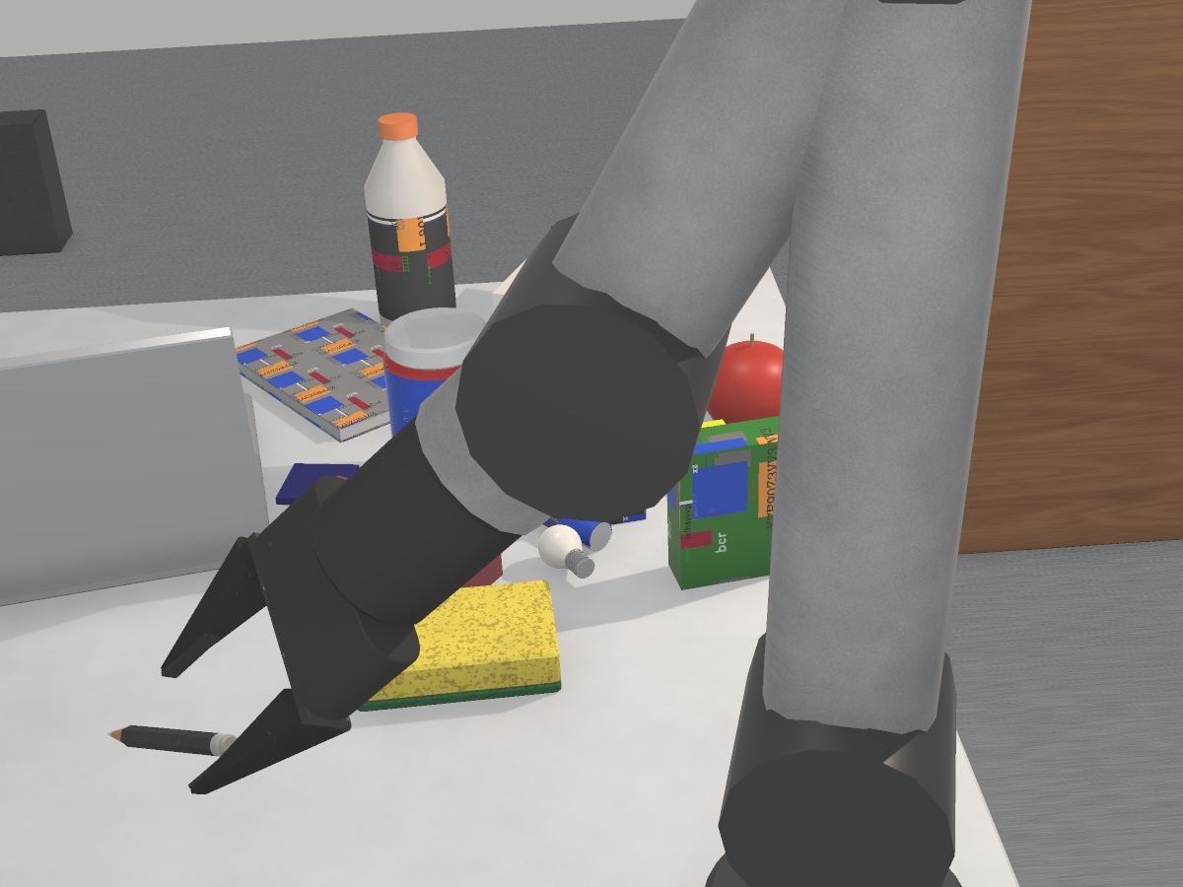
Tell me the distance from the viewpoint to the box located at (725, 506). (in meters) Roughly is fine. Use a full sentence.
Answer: The distance from the camera to the box located at (725, 506) comes out to 0.92 meters.
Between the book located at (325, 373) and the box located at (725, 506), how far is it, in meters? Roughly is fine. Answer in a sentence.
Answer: The direct distance between the box located at (725, 506) and the book located at (325, 373) works out to 0.41 meters.
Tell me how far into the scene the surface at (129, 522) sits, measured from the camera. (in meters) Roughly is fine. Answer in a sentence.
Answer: The picture puts the surface at (129, 522) at a depth of 0.92 meters.
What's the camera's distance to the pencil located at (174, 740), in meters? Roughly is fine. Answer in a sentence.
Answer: Measured from the camera, the pencil located at (174, 740) is 0.69 meters away.
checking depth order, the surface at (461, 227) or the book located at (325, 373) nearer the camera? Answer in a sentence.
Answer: In this photo, of the surface at (461, 227) and the book located at (325, 373), the one closer to the camera is the book located at (325, 373).
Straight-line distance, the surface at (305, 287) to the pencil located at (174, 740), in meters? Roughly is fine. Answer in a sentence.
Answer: Between the surface at (305, 287) and the pencil located at (174, 740), the distance is 2.87 meters.
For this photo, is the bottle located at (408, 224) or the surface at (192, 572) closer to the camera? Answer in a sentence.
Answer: In this photo, of the bottle located at (408, 224) and the surface at (192, 572), the one closer to the camera is the surface at (192, 572).
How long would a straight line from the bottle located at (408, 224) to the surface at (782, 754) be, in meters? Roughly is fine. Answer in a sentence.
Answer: The Euclidean distance from the bottle located at (408, 224) to the surface at (782, 754) measures 0.74 meters.
